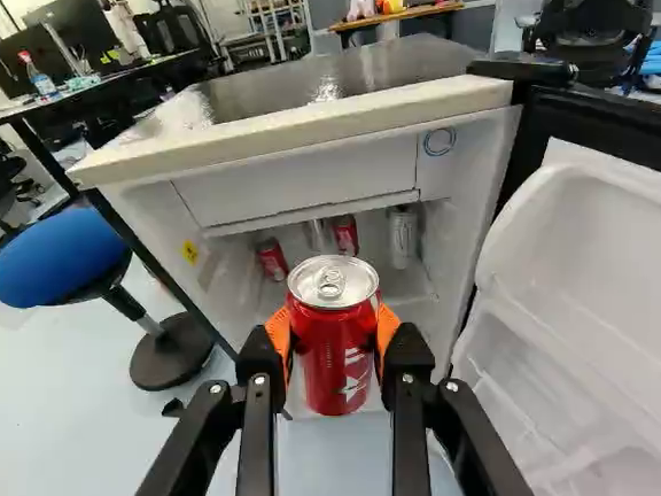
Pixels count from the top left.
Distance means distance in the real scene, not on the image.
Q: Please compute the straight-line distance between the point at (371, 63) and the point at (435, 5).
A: 2722 mm
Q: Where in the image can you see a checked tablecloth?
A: I'd need a view that shows the checked tablecloth, and this one doesn't.
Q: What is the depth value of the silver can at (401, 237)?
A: 594 mm
